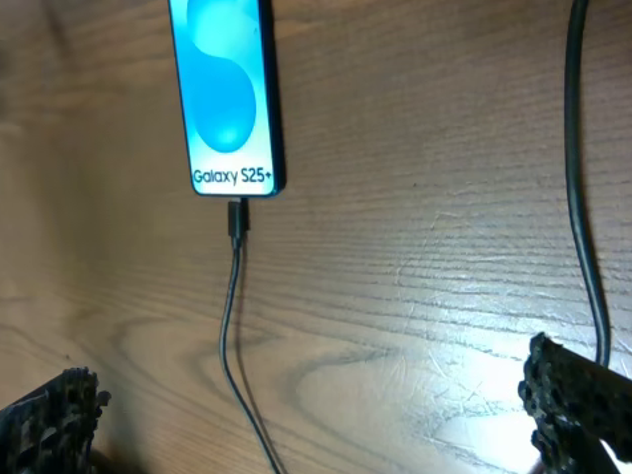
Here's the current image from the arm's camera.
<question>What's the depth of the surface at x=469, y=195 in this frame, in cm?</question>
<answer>20.0 centimetres</answer>
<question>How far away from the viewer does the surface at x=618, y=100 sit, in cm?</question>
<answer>16.4 centimetres</answer>
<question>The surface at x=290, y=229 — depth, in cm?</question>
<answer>26.0 centimetres</answer>
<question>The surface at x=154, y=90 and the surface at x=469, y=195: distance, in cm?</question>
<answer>22.3 centimetres</answer>
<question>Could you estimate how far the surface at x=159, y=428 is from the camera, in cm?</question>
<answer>40.1 centimetres</answer>
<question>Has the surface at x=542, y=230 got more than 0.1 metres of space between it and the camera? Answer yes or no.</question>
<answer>yes</answer>
